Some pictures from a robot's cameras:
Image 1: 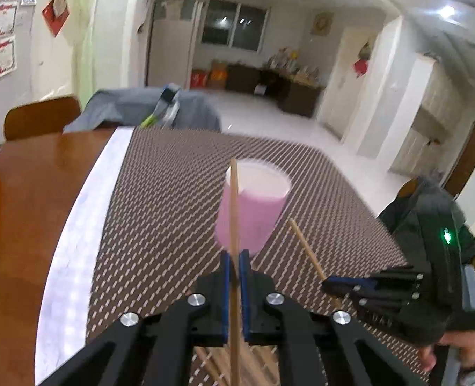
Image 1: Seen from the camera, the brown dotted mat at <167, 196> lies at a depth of 37.4 cm.
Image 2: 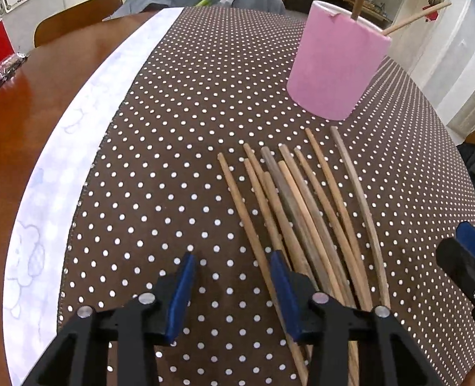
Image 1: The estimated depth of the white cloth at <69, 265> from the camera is 21.9 cm.
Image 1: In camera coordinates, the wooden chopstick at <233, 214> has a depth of 14.6 cm.
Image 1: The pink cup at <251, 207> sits 26.2 cm from the camera.
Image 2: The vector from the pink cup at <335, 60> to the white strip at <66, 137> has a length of 27.4 cm.
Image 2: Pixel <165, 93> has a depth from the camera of 20.3 cm.
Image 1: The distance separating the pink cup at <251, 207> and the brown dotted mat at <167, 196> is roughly 18.2 cm.
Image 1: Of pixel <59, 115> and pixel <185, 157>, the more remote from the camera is pixel <59, 115>.
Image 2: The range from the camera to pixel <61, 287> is 10.6 cm.
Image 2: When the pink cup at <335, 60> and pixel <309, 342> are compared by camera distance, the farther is the pink cup at <335, 60>.
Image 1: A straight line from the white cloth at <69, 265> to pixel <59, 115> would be 72.0 cm long.
